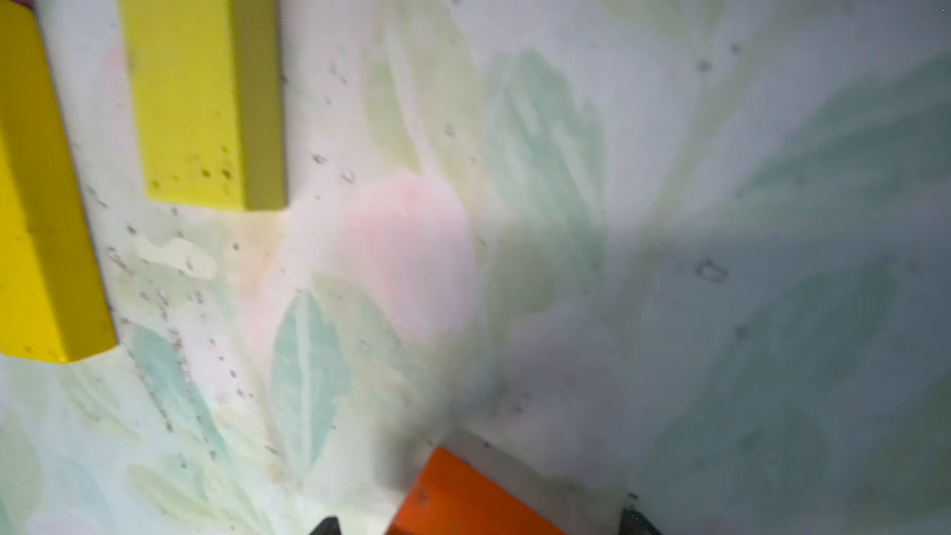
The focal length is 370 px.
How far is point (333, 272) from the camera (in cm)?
9.7
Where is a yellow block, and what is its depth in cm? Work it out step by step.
Position in the image: (199, 24)
Endpoints: (133, 96), (280, 89)
Span in pixels = sqrt((280 - 133)^2 + (96 - 89)^2) = 147 px
Physical span: about 3.2 cm
Distance = focal length * physical span / span in pixels = 370 * 3.2 / 147 = 8.1 cm
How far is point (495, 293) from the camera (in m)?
0.088
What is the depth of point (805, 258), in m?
0.071
